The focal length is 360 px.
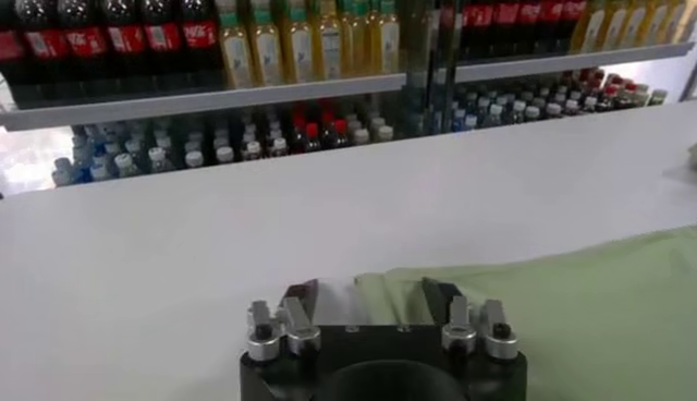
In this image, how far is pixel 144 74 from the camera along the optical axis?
0.76 m

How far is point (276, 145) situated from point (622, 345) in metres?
0.82

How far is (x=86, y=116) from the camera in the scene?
740 millimetres

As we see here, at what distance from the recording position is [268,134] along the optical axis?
98.0 cm

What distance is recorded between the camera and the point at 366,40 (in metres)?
0.85

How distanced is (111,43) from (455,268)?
0.81 meters

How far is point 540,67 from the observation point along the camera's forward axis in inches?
38.94

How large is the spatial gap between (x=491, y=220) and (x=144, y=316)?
253 mm

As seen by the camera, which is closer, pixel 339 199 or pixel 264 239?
pixel 264 239

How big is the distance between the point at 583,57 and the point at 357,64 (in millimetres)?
663

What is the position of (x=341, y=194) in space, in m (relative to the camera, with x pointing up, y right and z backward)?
(0.010, -0.006, -0.321)

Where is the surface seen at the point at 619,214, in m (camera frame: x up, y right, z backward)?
(-0.006, 0.221, -0.291)

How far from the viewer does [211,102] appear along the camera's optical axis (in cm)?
79.4

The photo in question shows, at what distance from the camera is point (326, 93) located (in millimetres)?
856

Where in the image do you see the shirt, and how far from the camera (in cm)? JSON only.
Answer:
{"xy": [567, 315], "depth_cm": 21.1}

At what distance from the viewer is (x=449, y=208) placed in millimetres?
301

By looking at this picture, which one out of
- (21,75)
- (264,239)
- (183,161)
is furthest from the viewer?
(183,161)

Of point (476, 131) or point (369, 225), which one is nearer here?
point (369, 225)
